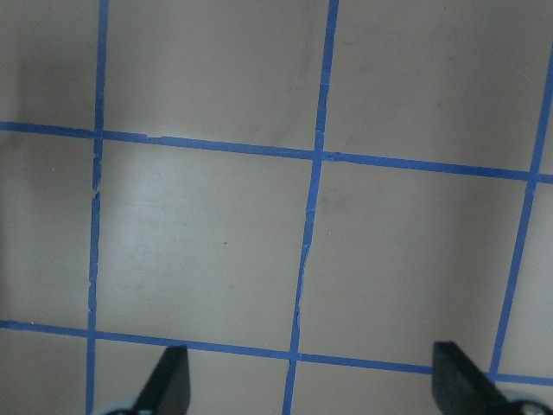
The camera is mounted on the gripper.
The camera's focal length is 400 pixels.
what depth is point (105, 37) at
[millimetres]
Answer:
431mm
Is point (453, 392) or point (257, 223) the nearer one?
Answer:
point (453, 392)
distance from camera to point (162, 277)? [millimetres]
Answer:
470mm
